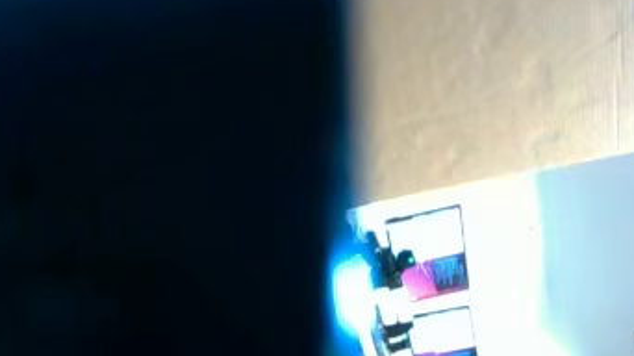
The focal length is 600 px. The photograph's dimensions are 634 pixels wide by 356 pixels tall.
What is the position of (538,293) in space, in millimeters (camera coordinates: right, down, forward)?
(1268, 670, 3505)

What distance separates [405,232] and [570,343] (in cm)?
142.9

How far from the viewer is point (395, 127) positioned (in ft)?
2.970

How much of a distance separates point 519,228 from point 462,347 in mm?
775

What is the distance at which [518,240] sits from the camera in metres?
3.354

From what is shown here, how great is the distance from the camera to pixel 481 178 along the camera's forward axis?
0.943 metres

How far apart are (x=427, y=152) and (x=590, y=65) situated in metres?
0.251

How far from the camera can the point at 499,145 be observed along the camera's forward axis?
922mm

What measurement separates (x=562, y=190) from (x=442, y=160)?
2.623m

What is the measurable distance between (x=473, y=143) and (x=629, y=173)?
9.293 ft

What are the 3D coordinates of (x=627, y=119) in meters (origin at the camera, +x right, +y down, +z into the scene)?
(0.449, -0.083, 0.908)

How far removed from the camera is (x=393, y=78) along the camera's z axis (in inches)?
34.57

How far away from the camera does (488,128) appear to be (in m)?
0.910

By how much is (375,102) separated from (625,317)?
3423 mm

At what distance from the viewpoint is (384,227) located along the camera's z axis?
2.970m

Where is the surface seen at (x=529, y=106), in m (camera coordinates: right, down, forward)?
(0.305, -0.102, 0.898)

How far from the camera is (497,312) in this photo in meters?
3.509

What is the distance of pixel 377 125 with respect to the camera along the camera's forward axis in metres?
0.903
